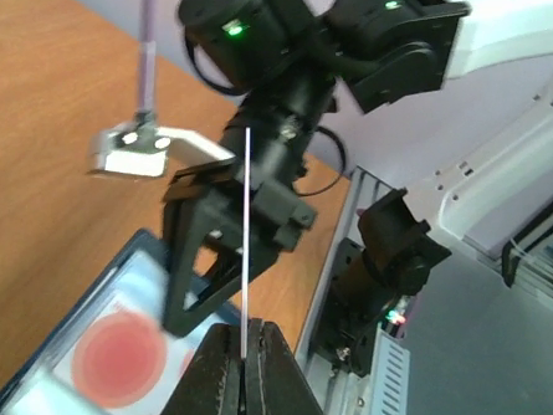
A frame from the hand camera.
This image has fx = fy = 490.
**Question:** The point at (180, 399) is how far from the camera?
A) 0.13 meters B) 0.07 meters
**Answer:** B) 0.07 meters

**Question:** 1 meter: is the point at (485, 85) farther than that from the camera?
A) No B) Yes
**Answer:** A) No

**Question:** What distance is the point at (37, 80) from the camera at?
A) 0.59 meters B) 0.33 meters
**Answer:** A) 0.59 meters

**Question:** Distance, the point at (73, 336) to the point at (180, 399)?
A) 0.22 meters B) 0.11 meters
**Answer:** A) 0.22 meters

**Question:** Pick the nearer of the point at (163, 318) and the point at (329, 375).
A) the point at (329, 375) B) the point at (163, 318)
**Answer:** B) the point at (163, 318)

